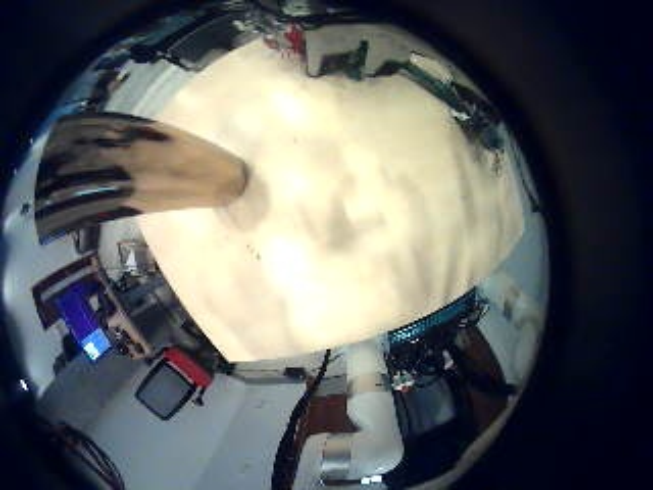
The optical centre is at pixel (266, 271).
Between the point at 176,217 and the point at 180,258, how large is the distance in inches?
4.05

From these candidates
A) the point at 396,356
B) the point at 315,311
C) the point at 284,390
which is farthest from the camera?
the point at 284,390

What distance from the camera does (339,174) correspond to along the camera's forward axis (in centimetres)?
20.0

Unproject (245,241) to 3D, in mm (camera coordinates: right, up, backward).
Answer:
(-46, 58, -288)

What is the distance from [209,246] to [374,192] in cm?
32.8

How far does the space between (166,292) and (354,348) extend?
5.823 feet

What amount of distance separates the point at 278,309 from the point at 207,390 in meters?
1.863

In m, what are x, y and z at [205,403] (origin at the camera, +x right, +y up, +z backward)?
(-0.721, -1.467, -1.273)

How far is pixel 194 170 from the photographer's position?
13.5cm

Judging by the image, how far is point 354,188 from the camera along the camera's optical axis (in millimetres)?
202

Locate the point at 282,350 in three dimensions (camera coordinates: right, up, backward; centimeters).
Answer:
(3.3, -20.4, -37.0)

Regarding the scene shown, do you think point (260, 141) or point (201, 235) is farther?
point (201, 235)

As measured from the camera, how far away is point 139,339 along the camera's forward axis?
0.693 metres

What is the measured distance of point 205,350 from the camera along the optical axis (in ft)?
4.763

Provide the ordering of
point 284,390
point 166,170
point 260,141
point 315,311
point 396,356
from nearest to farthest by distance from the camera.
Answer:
point 166,170, point 260,141, point 315,311, point 396,356, point 284,390

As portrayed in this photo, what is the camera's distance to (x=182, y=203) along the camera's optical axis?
158mm

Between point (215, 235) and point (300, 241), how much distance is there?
6.88 inches

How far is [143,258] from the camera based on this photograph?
4.413ft

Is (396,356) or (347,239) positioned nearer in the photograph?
(347,239)

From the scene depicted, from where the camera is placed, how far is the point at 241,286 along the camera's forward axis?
0.330 m

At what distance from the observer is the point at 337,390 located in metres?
1.223

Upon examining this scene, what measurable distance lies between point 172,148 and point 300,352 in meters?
0.443

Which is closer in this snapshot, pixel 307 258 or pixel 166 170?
pixel 166 170
